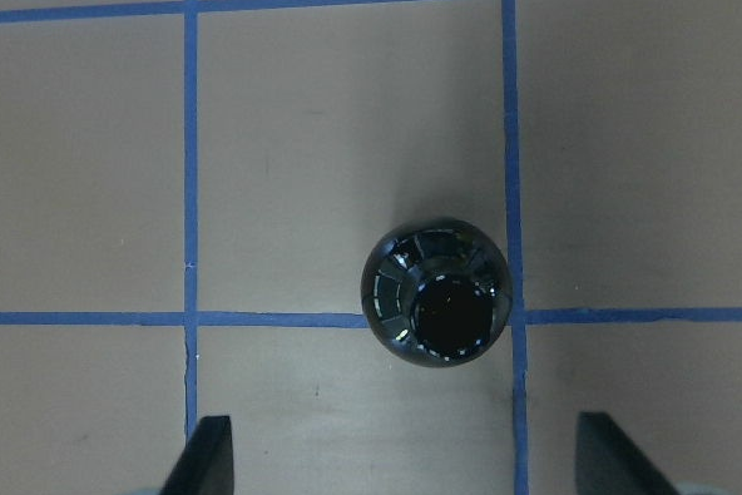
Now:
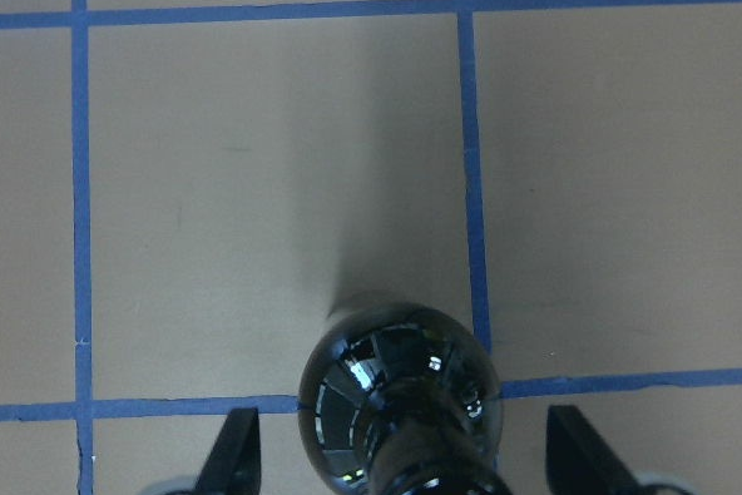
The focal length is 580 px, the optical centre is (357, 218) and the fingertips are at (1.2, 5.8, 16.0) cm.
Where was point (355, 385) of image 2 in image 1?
[400, 270]
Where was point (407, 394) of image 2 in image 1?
[435, 265]
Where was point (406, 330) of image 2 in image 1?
[443, 233]
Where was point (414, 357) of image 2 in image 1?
[446, 247]
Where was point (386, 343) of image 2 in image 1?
[426, 241]
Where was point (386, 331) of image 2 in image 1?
[426, 233]
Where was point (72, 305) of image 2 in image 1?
[182, 235]
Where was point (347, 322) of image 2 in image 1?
[396, 230]
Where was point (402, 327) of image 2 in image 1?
[440, 231]
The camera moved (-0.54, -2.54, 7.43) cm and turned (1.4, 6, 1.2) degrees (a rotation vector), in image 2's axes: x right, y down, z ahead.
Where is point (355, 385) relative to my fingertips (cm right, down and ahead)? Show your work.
In image 1: (400, 270)
Lens distortion: small
With the camera's turn undone = (400, 270) rotated by (-1.4, -6, -1.2) degrees = (340, 284)
Parallax in y = 284 − 385 = -101 px
Pixels from centre = 284 − 218 = 66 px
Depth = (focal length × move down − pixels from centre × move ahead) ÷ parallax = (580 × (-2.54) − 66 × 7.43) ÷ (-101) = (-1473.2 − 490.38) ÷ (-101) = -1963.58 ÷ (-101) = 19.4 cm
Right of the camera = (x − centre x) × depth ÷ focal length = (355 − 357) × 19.4 ÷ 580 = -0.1 cm
Down from the camera = (y − centre y) × depth ÷ focal length = (385 − 218) × 19.4 ÷ 580 = 5.6 cm
From the fingertips = (right, down, depth) − fingertips = (-0.1, 5.6, 19.4) − (1.2, 5.8, 16.0) = (-1.3, -0.2, 3.4) cm
Between the fingers? no
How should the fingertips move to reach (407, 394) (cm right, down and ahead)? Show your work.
In image 1: (435, 265)
Lens distortion: small
With the camera's turn undone = (435, 265) rotated by (-1.4, -6, -1.2) degrees = (375, 278)
Parallax in y = 278 − 394 = -116 px
Pixels from centre = 278 − 218 = 60 px
Depth = (focal length × move down − pixels from centre × move ahead) ÷ parallax = (580 × (-2.54) − 60 × 7.43) ÷ (-116) = (-1473.2 − 445.8) ÷ (-116) = -1919 ÷ (-116) = 16.5 cm
Right of the camera = (x − centre x) × depth ÷ focal length = (407 − 357) × 16.5 ÷ 580 = 1.4 cm
Down from the camera = (y − centre y) × depth ÷ focal length = (394 − 218) × 16.5 ÷ 580 = 5.0 cm
From the fingertips = (right, down, depth) − fingertips = (1.4, 5.0, 16.5) − (1.2, 5.8, 16.0) = (0.2, -0.8, 0.5) cm
Between the fingers? maybe
